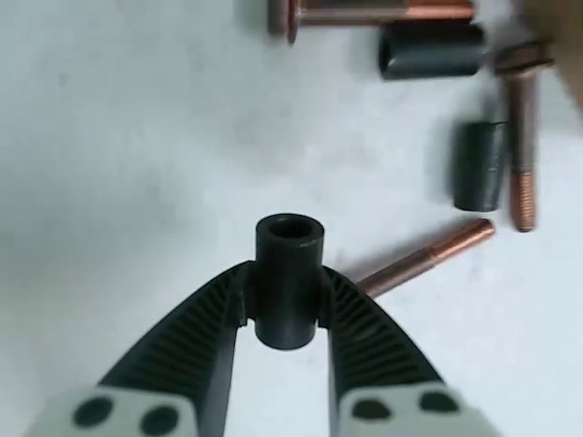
- What's the end-to-end length of the black sleeve?
- 4.3cm
- the black sleeve vs the copper bolt, which is further away
- The copper bolt
- Give your best guess for how wide the black sleeve is.
- 2.3cm
